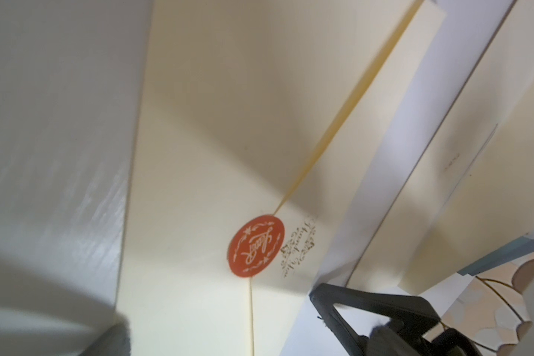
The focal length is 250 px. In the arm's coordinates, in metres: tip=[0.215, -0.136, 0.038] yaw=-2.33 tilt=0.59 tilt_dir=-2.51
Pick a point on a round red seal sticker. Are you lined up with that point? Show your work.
Round red seal sticker: at (256, 243)
Where the gripper would land: (216, 287)
Offset right in the picture ≈ 0.021 m
Offset up in the picture ≈ 0.014 m
Picture right, in the arm's axes = (cos(yaw), sin(yaw)) = (cos(-2.33), sin(-2.33)) = (-0.688, -0.725)
Picture up, in the arm's axes = (-sin(yaw), cos(yaw)) = (0.725, -0.688)
Move = offset right × picture right + offset up × picture up = 0.021 × (-0.688, -0.725) + 0.014 × (0.725, -0.688) = (-0.004, -0.025) m
Goal = tip + move = (0.215, -0.136) + (-0.004, -0.025) = (0.211, -0.161) m
Distance to move = √((-0.004)² + (-0.025)²) = 0.025 m
Lined up (within 0.02 m)? 0.025 ≥ 0.02, so no
